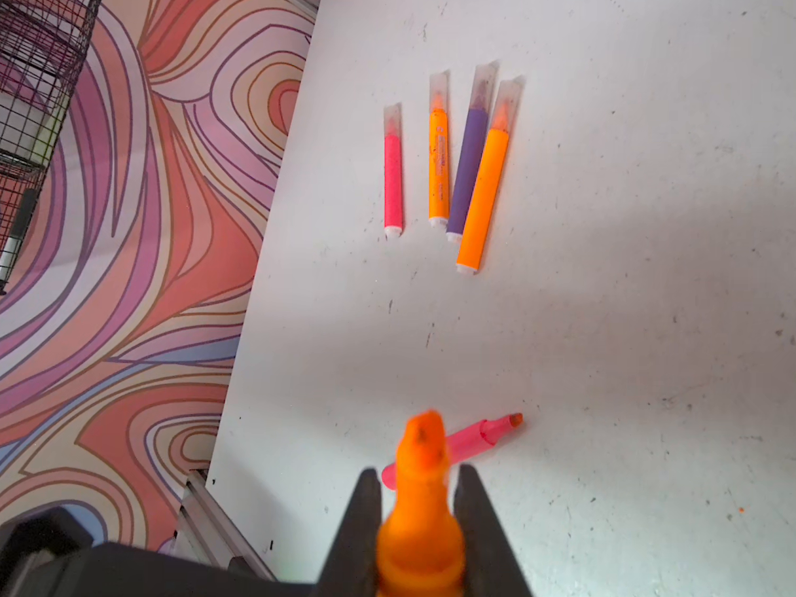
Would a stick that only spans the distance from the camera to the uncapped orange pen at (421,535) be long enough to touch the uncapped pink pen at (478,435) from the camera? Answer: no
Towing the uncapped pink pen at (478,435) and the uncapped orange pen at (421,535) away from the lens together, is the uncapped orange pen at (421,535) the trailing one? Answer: yes
